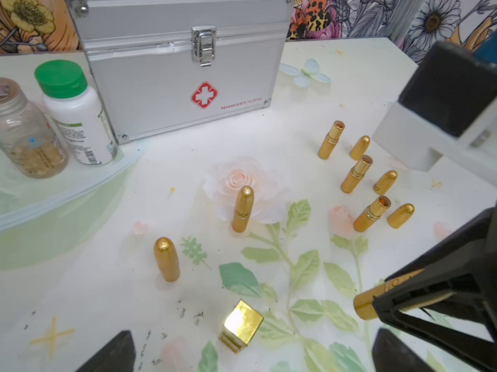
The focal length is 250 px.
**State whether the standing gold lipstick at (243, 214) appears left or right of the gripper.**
left

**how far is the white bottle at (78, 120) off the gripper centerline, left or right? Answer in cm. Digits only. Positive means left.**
18.9

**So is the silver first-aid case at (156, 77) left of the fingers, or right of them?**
left

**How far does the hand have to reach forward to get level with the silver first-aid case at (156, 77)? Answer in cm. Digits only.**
27.2

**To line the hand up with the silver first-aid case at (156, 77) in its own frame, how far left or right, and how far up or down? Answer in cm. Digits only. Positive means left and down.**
12.2, -8.0

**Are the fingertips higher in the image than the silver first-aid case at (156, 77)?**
no

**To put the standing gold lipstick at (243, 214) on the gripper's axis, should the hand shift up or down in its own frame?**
down

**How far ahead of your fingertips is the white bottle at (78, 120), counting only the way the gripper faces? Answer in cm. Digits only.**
21.2

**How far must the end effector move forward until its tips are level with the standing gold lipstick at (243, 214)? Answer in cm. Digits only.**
17.9

